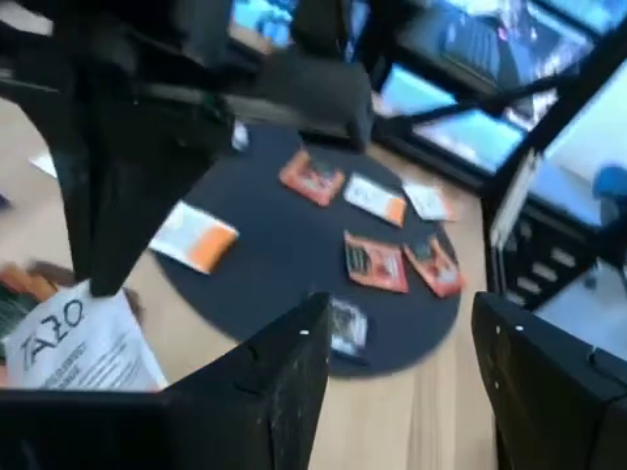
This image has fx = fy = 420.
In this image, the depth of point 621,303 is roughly 2.12 metres.
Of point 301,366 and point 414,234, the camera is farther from point 414,234.
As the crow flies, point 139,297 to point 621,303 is 2.54 metres.
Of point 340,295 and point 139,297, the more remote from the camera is point 340,295.
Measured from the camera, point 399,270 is 0.49 metres away.
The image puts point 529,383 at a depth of 0.07 metres.
